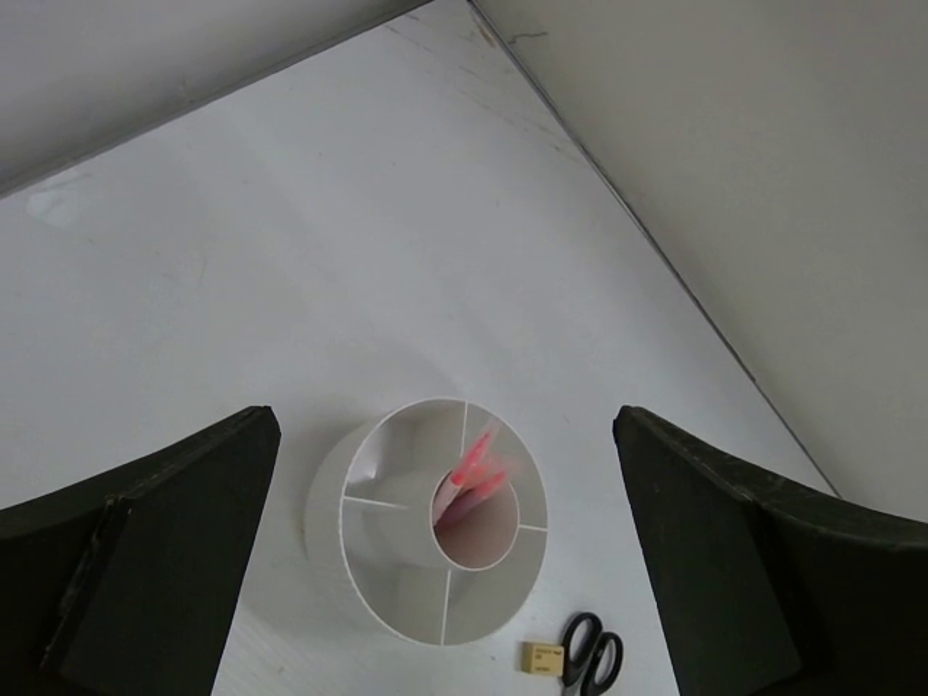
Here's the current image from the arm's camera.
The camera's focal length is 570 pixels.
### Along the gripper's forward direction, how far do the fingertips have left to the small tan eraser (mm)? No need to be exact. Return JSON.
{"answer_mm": 13}

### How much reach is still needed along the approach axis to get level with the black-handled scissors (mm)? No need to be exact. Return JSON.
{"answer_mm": 19}

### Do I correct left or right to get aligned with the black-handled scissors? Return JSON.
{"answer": "right"}

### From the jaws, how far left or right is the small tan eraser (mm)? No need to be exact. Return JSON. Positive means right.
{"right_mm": 66}

